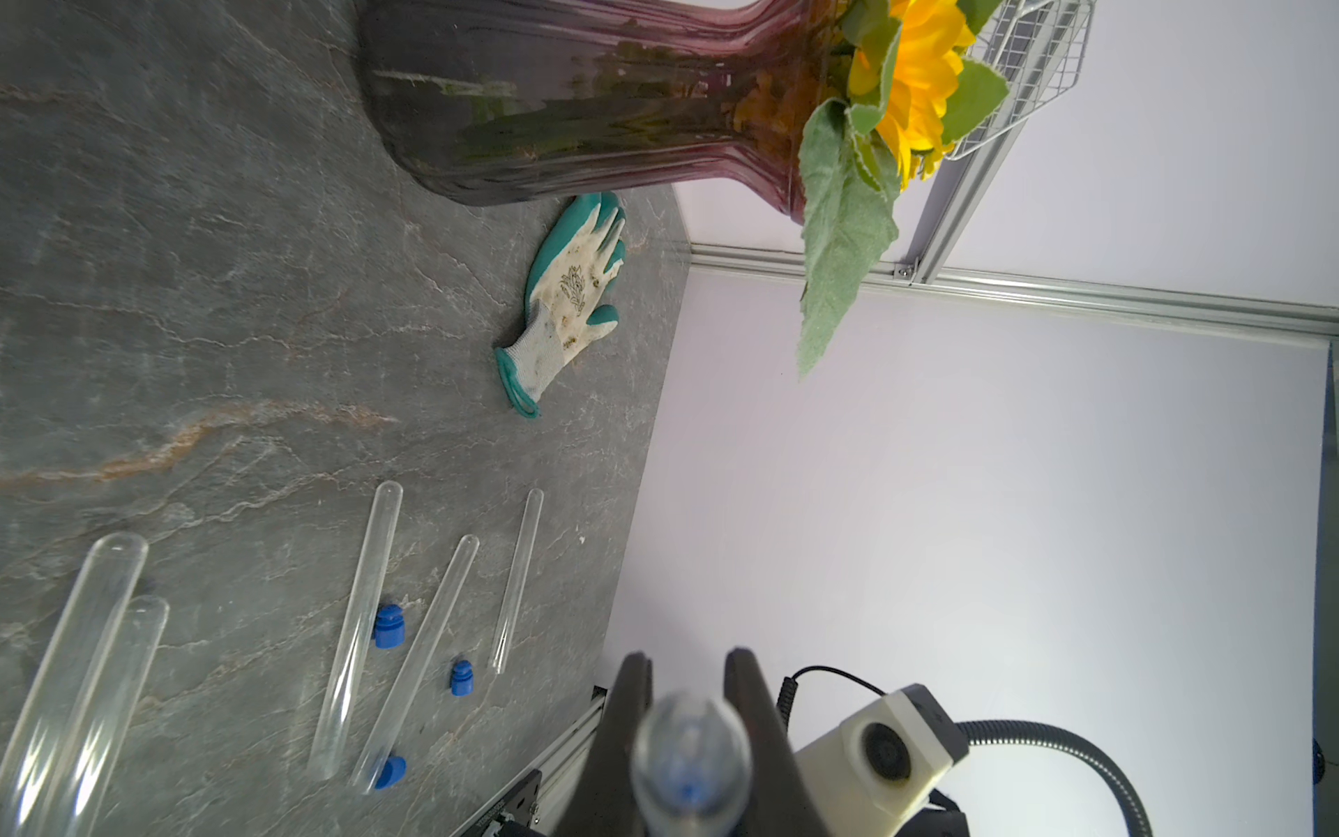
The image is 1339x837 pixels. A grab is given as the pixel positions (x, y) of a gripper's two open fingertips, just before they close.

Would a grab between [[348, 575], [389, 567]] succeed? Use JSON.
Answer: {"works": true}

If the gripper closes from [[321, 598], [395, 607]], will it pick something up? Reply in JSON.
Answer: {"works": false, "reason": "blocked"}

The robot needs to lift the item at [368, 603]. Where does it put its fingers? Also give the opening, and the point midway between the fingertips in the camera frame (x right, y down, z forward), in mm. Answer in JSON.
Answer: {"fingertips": [[332, 591], [393, 584]], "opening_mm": 42, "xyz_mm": [-176, 93, 266]}

